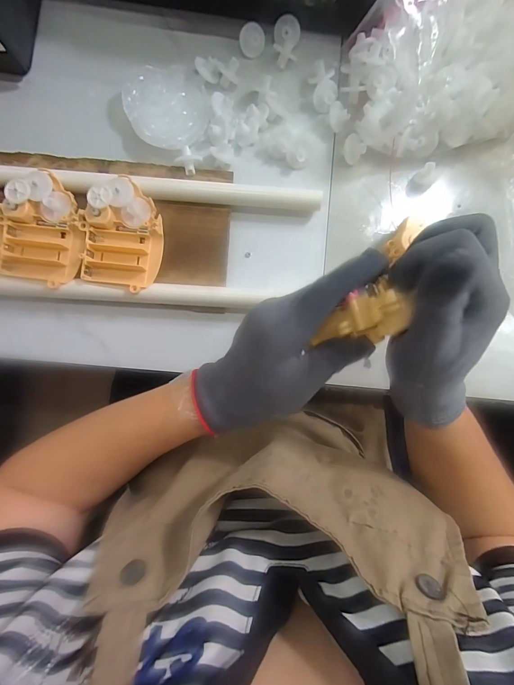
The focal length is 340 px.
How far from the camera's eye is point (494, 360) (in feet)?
1.205

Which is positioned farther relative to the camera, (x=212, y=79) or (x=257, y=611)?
(x=212, y=79)

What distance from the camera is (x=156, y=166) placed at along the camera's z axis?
353 millimetres

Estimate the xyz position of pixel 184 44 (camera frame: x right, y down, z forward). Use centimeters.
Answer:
(-7.7, -31.7, 35.9)

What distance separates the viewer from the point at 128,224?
319 millimetres

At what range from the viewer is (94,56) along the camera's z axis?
1.170ft

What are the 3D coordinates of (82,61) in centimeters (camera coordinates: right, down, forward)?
(-18.4, -29.7, 35.7)

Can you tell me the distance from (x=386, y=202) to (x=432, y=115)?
0.084 meters

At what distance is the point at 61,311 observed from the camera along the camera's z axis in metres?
0.341

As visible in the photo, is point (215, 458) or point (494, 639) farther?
point (215, 458)

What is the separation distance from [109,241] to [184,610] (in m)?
0.300

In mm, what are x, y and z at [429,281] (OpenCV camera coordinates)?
(87, -31, 171)

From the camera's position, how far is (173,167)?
0.354 m

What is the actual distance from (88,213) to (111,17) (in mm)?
237

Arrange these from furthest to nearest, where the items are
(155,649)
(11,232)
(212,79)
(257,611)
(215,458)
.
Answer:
(212,79) → (11,232) → (215,458) → (257,611) → (155,649)

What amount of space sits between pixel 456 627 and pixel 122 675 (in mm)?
156

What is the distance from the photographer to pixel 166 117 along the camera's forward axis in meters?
0.350

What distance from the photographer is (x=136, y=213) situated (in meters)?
0.316

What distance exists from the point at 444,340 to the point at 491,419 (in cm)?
42.4

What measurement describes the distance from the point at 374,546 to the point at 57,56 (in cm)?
53.2

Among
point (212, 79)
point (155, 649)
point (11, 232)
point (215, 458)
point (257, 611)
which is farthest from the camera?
point (212, 79)

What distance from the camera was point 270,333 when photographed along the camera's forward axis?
0.209 metres
